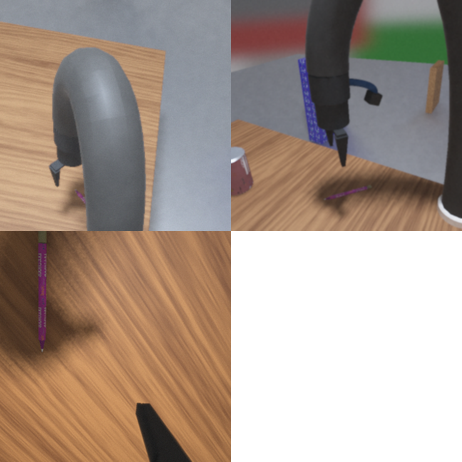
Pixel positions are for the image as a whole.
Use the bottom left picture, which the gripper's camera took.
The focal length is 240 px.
[INFO] jaws-to-pen translation: 3cm left; 4cm up; 14cm forward
